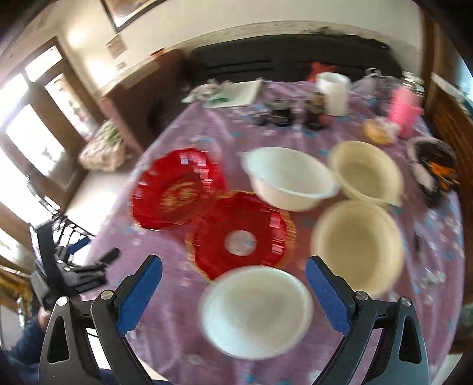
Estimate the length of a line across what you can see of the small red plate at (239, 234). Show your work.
Actual span ≈ 17.0 cm
Opposite edges: (185, 242), (291, 222)
Span in the image = √((291 − 185)² + (242 − 222)²) = 108 px
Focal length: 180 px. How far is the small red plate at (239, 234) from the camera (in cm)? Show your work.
Depth = focal length × actual span / span in the image = 180 × 17.0 / 108 = 28.3 cm
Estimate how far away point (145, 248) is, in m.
0.33
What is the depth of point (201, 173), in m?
0.39
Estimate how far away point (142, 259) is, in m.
0.32
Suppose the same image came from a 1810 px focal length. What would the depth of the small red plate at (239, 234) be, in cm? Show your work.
Depth = focal length × actual span / span in the image = 1810 × 17.0 / 108 = 284.9 cm
